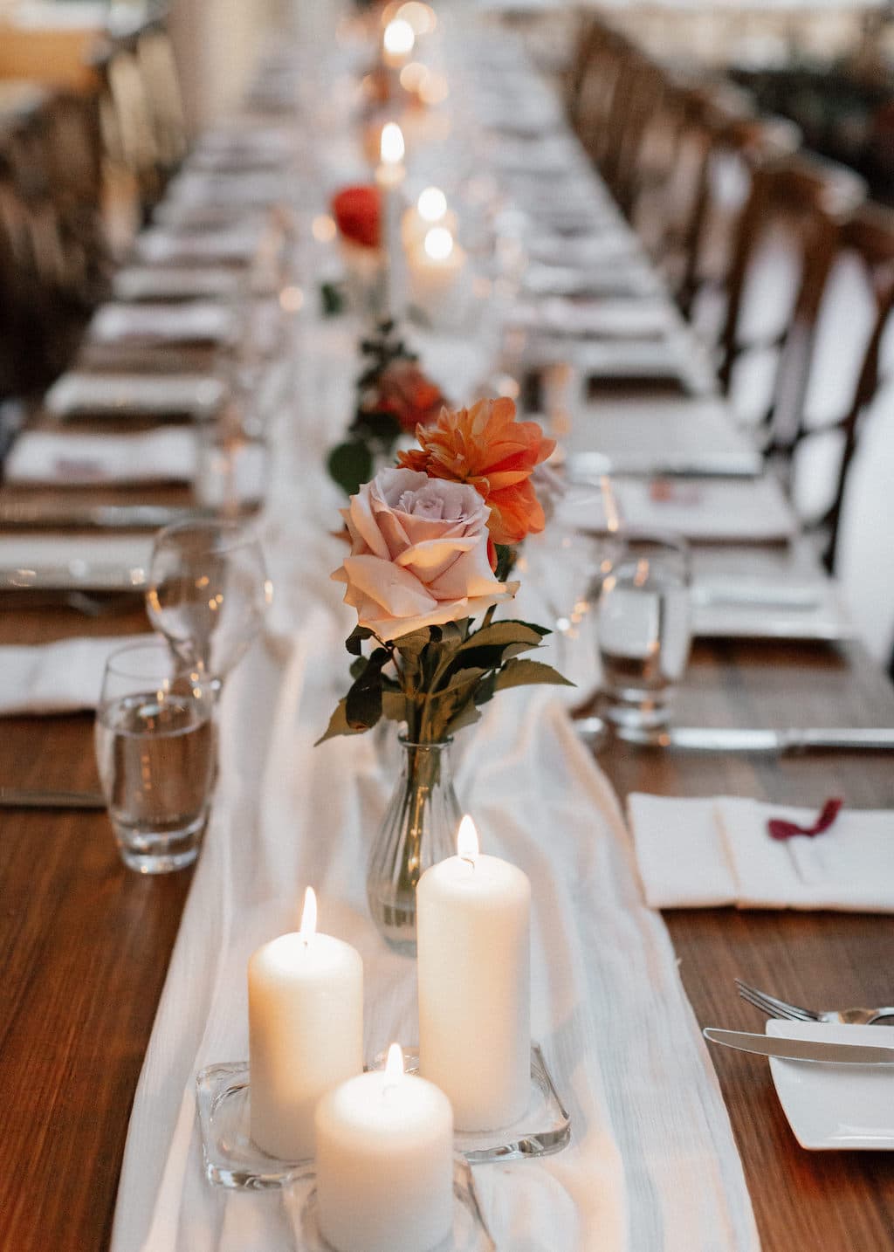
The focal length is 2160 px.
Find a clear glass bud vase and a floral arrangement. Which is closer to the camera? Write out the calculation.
Clear glass bud vase: at (412, 839), depth ≈ 121.7 cm
Floral arrangement: at (441, 576), depth ≈ 105.0 cm
Comparison: 105.0 < 121.7
Closer: floral arrangement
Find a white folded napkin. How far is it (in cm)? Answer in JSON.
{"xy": [709, 508], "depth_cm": 196.8}
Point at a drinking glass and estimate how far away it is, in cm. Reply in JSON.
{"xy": [154, 753], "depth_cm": 130.6}
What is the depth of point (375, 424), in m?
1.597
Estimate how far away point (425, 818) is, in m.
1.211
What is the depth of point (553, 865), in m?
1.332
